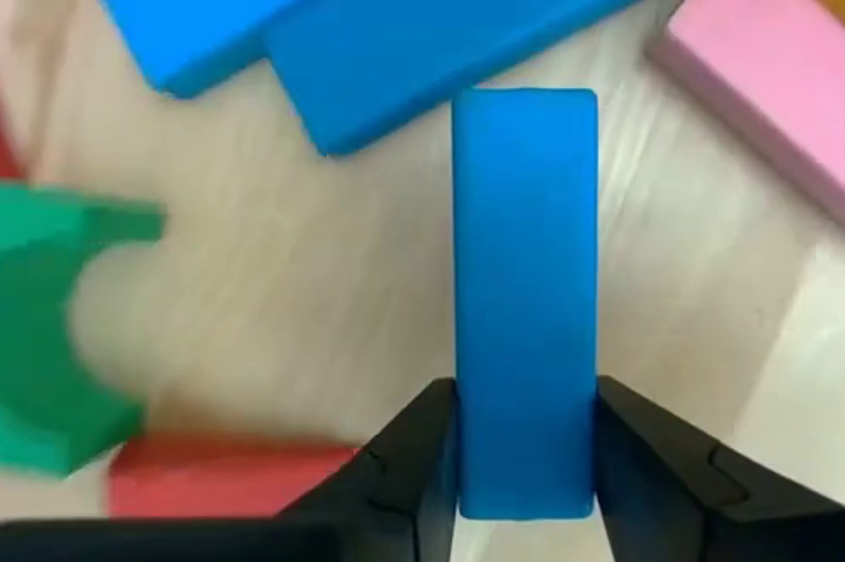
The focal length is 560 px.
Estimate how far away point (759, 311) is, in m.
0.137
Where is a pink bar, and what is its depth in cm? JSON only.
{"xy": [771, 60], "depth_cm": 11.5}
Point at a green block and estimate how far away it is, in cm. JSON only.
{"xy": [29, 416], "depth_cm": 12.3}
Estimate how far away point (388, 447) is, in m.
0.077
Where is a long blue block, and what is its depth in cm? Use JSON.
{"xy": [196, 39], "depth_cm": 12.1}
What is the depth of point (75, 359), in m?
0.142
